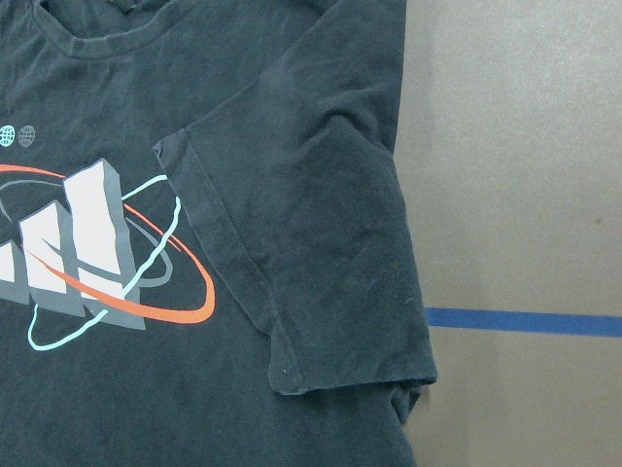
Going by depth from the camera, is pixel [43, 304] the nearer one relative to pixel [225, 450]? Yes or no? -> no
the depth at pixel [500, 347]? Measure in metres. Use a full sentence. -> In this image, the depth of pixel [500, 347] is roughly 0.231 m.
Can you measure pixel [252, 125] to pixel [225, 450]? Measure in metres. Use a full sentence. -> Measured in 3D, the distance from pixel [252, 125] to pixel [225, 450] is 0.196 m.
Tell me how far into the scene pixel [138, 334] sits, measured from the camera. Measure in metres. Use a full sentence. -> The photo places pixel [138, 334] at a depth of 0.295 m.
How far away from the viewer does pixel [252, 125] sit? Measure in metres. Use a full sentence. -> The camera is separated from pixel [252, 125] by 0.283 m.
